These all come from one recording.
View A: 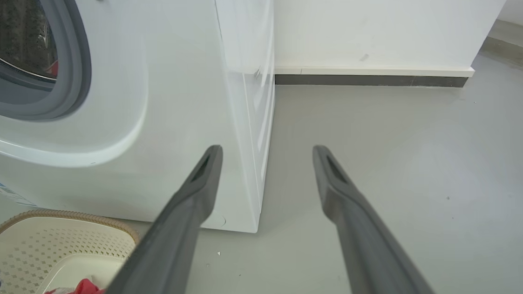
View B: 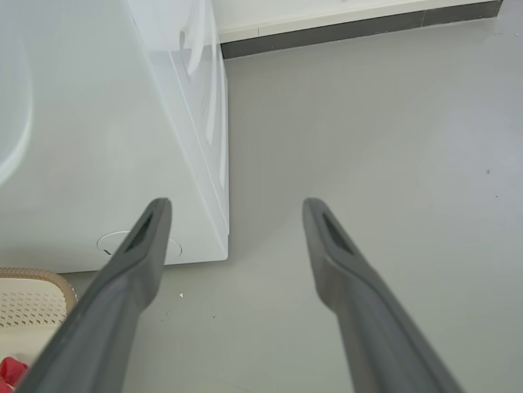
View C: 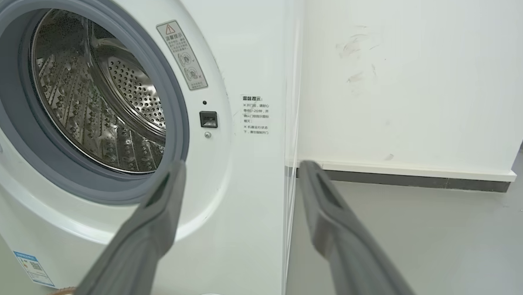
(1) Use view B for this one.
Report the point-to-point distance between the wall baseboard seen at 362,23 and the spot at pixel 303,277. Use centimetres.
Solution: 65.8
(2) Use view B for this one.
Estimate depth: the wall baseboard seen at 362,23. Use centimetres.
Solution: 82.5
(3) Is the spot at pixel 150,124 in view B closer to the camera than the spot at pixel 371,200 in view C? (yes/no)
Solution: yes
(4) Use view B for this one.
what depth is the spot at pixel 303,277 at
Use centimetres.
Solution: 50.6
